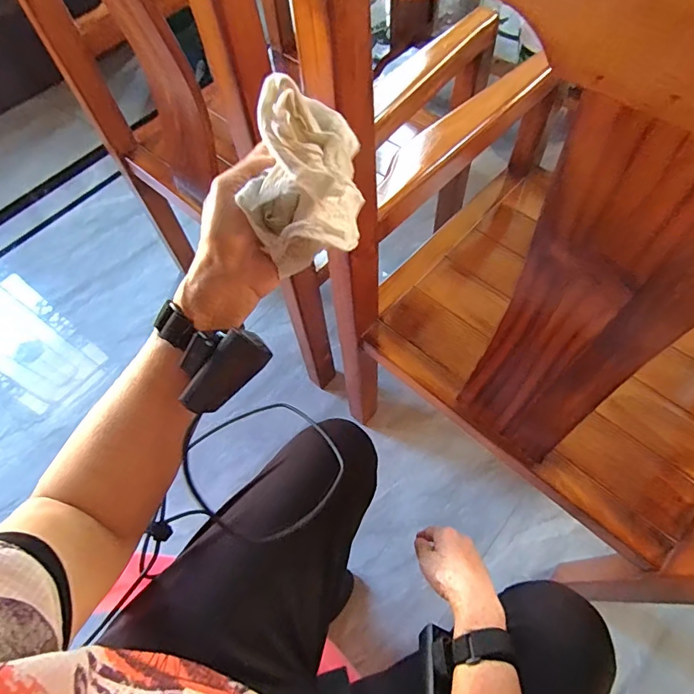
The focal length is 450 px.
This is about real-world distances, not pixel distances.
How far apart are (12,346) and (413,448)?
7.564 ft

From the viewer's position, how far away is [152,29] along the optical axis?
2.052 feet

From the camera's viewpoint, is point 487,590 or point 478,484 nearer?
point 487,590

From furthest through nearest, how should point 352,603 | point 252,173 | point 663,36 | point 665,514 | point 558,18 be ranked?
point 352,603, point 665,514, point 252,173, point 558,18, point 663,36

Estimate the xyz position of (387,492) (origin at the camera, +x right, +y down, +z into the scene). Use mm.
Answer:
(91, 326, 1001)

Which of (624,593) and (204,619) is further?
(624,593)

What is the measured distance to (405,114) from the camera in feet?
2.243

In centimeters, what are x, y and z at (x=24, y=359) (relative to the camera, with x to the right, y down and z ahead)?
(-166.3, 6.8, 236.7)

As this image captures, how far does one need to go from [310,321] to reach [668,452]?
60.9 centimetres

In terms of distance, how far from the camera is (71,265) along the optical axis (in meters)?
1.374

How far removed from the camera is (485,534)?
3.063 feet

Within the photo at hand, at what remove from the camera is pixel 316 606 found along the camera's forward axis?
48.6 centimetres

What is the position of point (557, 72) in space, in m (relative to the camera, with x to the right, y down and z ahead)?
(0.112, -0.145, 0.239)

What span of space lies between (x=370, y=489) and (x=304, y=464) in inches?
4.24

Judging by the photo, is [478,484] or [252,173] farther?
[478,484]

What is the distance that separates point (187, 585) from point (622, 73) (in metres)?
0.543

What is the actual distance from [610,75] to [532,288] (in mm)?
235

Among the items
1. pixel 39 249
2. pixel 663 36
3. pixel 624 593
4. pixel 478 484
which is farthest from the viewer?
pixel 39 249

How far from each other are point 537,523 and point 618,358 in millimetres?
650

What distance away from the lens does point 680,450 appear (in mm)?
606

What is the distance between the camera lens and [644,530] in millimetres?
570

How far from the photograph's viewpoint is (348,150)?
1.175 ft

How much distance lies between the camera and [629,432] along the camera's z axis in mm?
641
